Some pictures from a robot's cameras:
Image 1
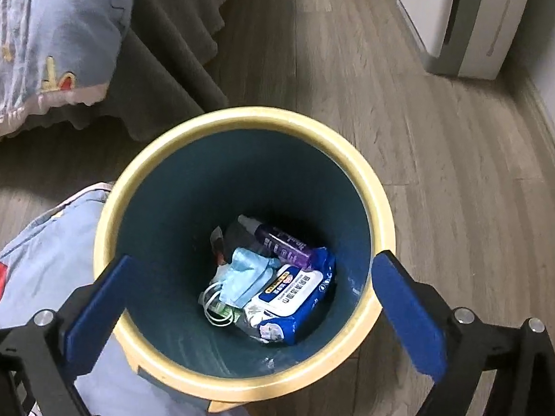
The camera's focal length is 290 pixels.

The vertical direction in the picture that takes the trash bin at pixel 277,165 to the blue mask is down.
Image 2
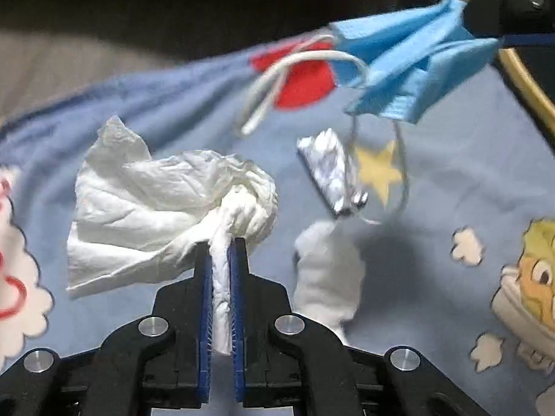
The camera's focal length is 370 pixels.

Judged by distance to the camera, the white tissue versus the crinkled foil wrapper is closer.
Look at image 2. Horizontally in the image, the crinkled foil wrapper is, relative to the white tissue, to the right.
